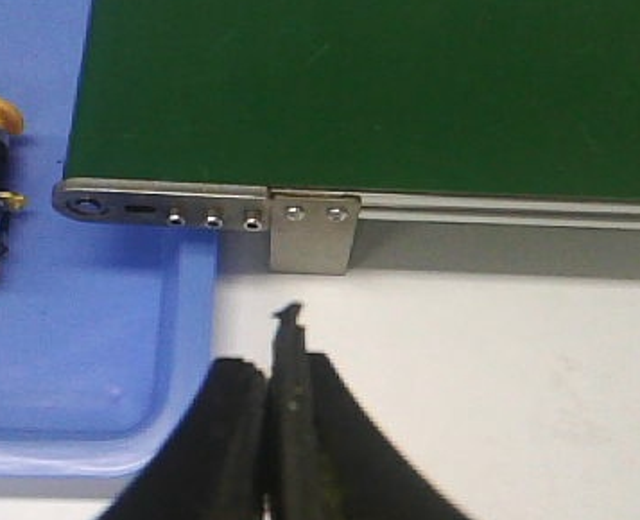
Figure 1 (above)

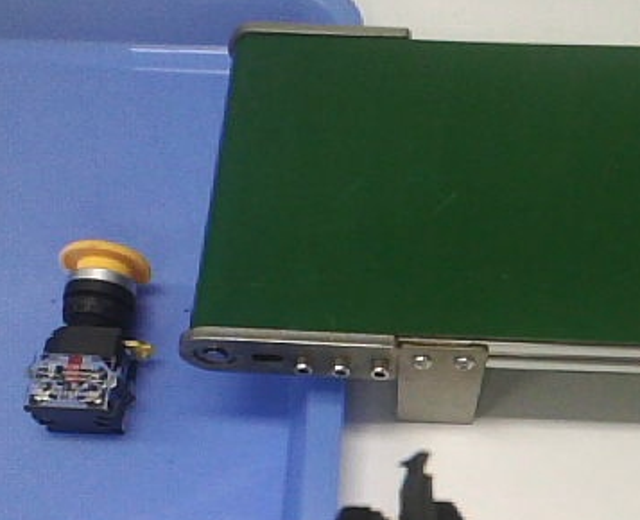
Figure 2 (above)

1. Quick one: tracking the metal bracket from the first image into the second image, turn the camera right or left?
right
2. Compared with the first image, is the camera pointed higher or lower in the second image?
higher
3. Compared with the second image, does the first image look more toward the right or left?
right
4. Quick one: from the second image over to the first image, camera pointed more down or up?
down
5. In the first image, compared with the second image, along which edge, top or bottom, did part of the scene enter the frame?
bottom
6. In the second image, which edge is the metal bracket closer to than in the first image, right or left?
right
